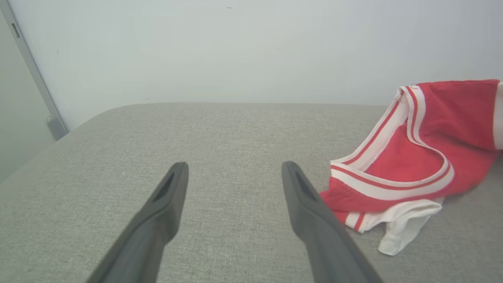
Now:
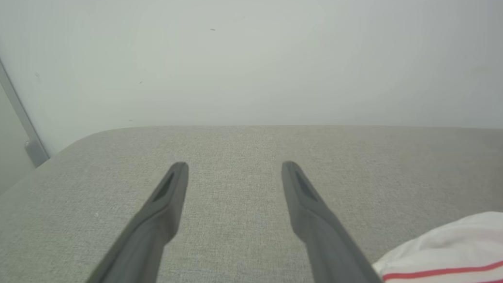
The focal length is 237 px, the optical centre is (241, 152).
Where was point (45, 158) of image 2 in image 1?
[65, 132]
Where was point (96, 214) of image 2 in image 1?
[121, 173]
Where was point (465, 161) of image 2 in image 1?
hidden
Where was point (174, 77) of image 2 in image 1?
[190, 55]
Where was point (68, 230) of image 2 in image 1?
[97, 186]
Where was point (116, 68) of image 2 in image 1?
[134, 46]
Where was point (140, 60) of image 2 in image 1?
[158, 38]
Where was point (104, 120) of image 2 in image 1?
[121, 98]
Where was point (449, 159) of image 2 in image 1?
hidden
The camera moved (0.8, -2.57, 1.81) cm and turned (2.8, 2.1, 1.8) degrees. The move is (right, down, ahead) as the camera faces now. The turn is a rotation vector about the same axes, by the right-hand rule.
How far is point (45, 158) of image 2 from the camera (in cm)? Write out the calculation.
In image 1: (65, 132)
Lens distortion: small
Corrected for the turn = (65, 132) rotated by (-2.8, -2.1, -1.8) degrees = (51, 149)
Disparity in y = 149 − 158 = -9 px, too small to triangulate
Depth by eye ≈ 79.2 cm
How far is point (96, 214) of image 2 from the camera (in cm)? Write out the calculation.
In image 1: (121, 173)
Lens distortion: small
Corrected for the turn = (121, 173) rotated by (-2.8, -2.1, -1.8) degrees = (110, 189)
Disparity in y = 189 − 214 = -25 px
Pixels from centre = 189 − 152 = 37 px
Depth = (focal length × move down − pixels from centre × move ahead) ÷ disparity = (237 × (-2.57) − 37 × 1.81) ÷ (-25) = (-609.09 − 66.97) ÷ (-25) = -676.06 ÷ (-25) = 27.0 cm
